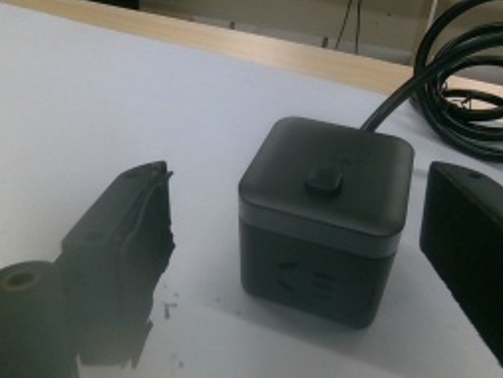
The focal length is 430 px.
How wide is the cube where the fingers would close on it? Answer: Best guess: 2.2 inches.
distance camera the cube Answer: Looks like 5.7 inches.
